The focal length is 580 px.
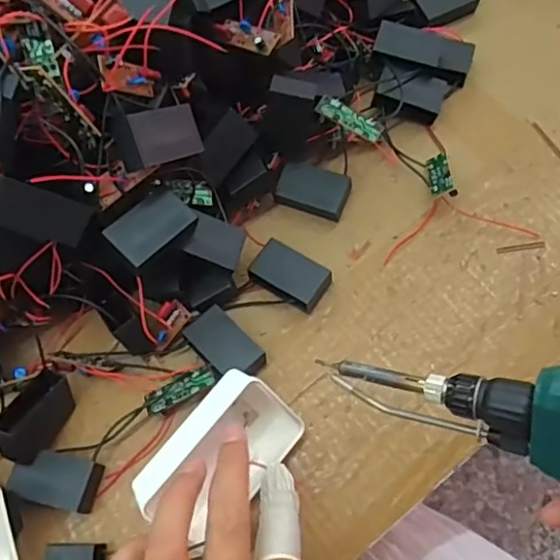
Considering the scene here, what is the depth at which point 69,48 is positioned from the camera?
0.977 ft

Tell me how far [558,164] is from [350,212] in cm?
15.2

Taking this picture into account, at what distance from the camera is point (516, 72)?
0.444 metres

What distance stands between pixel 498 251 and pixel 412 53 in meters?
0.156

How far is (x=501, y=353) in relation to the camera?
1.178 feet

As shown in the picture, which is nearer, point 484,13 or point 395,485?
point 395,485

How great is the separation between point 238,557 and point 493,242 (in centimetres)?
26.1

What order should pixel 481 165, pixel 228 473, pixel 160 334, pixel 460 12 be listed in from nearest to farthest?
pixel 228 473 → pixel 160 334 → pixel 481 165 → pixel 460 12

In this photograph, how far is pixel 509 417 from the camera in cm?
24.3

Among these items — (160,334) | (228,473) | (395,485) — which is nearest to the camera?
(228,473)

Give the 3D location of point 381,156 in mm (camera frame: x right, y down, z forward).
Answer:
(74, -90, 423)

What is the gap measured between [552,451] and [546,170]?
239mm

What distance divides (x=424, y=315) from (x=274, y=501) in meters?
0.162

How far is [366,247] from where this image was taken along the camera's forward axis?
39.8 centimetres

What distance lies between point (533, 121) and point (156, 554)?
14.83 inches

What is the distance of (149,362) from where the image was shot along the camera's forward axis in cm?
38.0

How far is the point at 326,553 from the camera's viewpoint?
327 millimetres

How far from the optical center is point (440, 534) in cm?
48.1

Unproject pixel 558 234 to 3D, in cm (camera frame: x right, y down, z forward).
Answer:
(18.6, -3.1, 38.6)

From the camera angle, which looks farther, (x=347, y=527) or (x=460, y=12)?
(x=460, y=12)

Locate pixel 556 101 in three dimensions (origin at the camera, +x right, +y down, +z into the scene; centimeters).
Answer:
(20.6, -13.3, 43.0)

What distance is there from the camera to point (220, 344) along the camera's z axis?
362mm

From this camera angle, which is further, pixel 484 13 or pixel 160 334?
pixel 484 13
